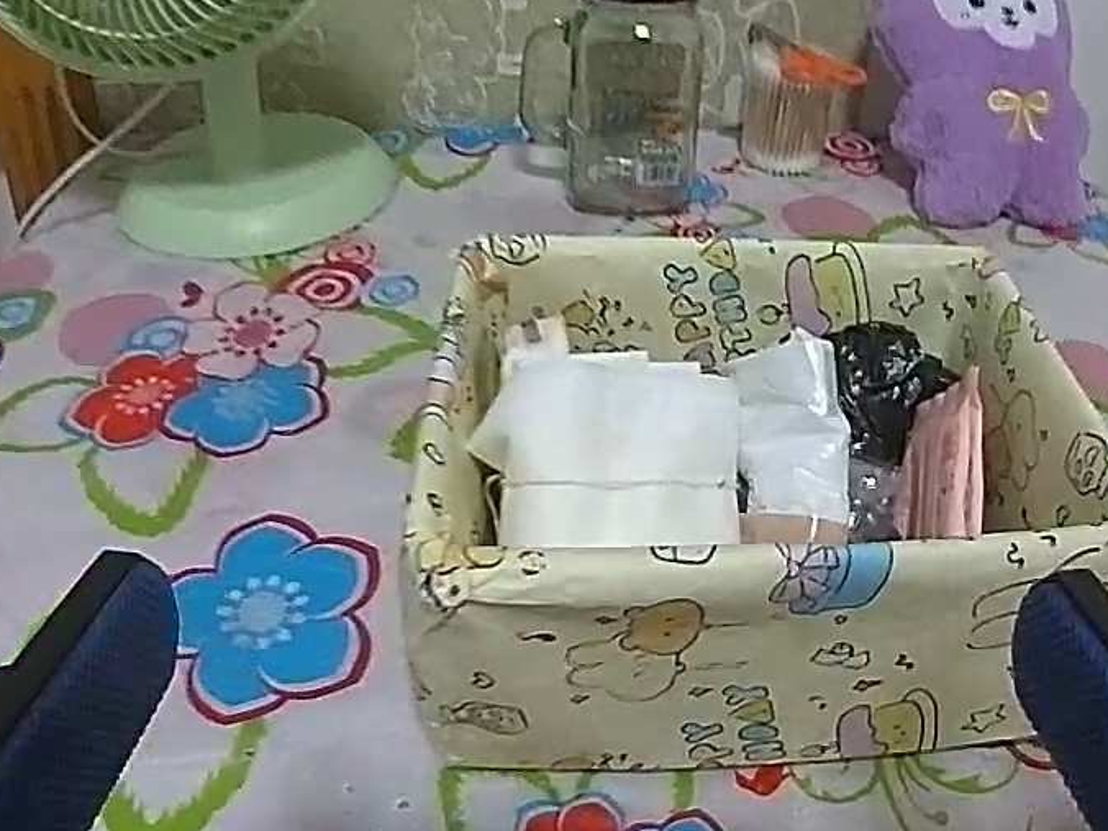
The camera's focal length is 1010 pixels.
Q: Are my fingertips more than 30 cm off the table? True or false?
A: False
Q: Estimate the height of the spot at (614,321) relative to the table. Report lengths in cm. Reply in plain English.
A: Relative to the table, the height of the spot at (614,321) is 7.1 cm.
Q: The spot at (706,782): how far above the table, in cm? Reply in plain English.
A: Measured up from the table, the spot at (706,782) is at 0.0 cm.
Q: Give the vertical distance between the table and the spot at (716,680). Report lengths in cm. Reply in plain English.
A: Measured up from the table, the spot at (716,680) is at 5.4 cm.
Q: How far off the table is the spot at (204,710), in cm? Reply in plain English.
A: Measured up from the table, the spot at (204,710) is at 0.0 cm.
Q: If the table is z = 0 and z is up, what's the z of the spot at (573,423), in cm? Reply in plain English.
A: The spot at (573,423) is 9.4 cm above the table.
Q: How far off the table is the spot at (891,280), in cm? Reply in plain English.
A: Measured up from the table, the spot at (891,280) is at 8.8 cm.
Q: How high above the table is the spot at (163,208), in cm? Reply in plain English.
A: The spot at (163,208) is 1.6 cm above the table.
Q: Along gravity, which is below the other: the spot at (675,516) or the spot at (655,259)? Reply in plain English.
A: The one that's lower is the spot at (675,516).
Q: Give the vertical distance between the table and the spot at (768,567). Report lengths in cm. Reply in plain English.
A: The spot at (768,567) is 9.8 cm above the table.
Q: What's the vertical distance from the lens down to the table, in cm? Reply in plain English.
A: The camera is 26.7 cm above the table.
